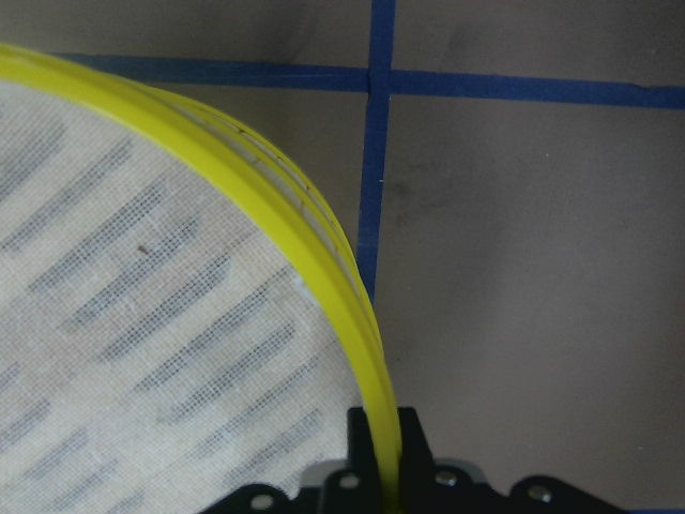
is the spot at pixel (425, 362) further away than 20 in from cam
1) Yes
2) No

2

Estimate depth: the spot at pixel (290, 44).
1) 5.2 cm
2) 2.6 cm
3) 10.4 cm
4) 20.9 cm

4

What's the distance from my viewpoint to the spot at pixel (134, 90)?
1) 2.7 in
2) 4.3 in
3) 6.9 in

2

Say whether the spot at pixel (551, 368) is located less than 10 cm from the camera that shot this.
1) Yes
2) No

2

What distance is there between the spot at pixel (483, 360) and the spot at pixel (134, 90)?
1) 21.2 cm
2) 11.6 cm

1

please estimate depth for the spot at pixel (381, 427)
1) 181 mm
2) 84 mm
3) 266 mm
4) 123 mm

4

